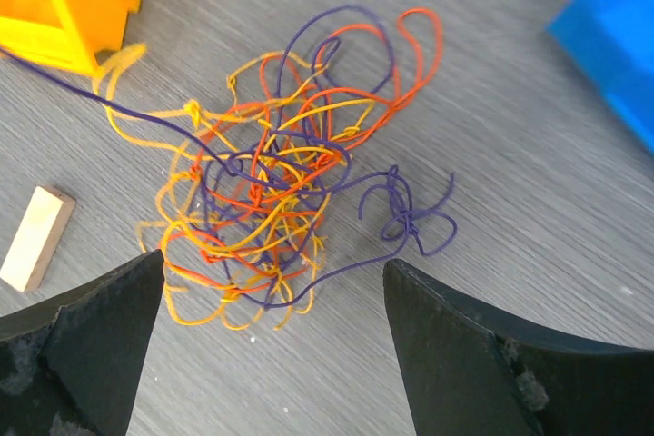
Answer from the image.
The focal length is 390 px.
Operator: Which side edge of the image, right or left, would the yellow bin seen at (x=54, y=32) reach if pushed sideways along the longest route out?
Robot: Right.
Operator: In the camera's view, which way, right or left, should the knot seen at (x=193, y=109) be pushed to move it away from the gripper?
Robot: Left.
